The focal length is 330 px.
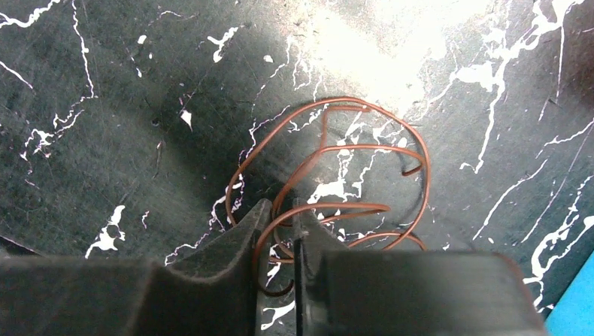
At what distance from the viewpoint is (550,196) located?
17.1 cm

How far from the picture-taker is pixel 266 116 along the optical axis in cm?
14.3

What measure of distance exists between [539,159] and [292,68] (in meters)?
0.133

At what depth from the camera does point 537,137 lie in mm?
159

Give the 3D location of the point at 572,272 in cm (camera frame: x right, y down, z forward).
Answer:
(16.2, 6.2, 19.0)

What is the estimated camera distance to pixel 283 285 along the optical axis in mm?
173

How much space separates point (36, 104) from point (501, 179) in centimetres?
21.6

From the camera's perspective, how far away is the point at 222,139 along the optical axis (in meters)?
0.145

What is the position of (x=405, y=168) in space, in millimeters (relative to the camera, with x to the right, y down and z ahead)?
(53, 0, 158)

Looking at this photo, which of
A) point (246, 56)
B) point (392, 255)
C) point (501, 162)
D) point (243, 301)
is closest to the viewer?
point (392, 255)

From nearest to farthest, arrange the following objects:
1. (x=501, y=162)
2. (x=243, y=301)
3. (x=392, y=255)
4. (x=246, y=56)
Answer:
(x=392, y=255), (x=243, y=301), (x=246, y=56), (x=501, y=162)

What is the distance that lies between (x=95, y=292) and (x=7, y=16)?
0.145m

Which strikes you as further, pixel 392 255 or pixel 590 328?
pixel 590 328

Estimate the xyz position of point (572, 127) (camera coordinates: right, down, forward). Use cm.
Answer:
(13.6, -2.0, 15.9)

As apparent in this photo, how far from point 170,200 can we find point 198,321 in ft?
0.361

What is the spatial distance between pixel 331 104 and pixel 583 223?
15.9cm

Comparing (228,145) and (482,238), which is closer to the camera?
(228,145)

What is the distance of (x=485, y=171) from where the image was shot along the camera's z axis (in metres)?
0.162

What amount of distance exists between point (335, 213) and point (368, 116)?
5.0cm

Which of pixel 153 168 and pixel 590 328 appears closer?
pixel 153 168

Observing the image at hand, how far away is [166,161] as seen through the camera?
0.477 ft

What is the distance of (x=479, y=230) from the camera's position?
17.4 cm

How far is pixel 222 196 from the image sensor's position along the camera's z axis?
153 millimetres
